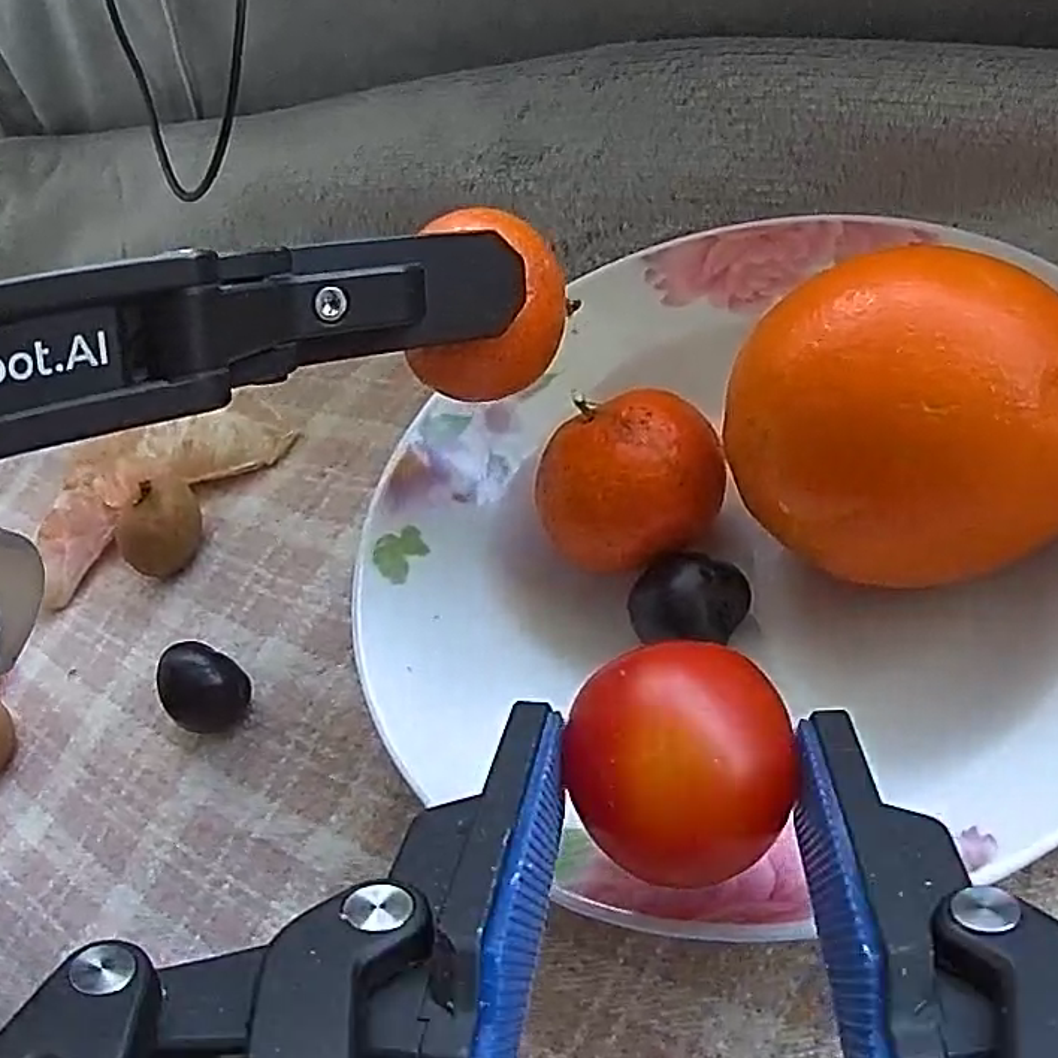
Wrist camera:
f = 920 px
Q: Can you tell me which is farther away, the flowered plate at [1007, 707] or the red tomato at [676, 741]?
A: The flowered plate
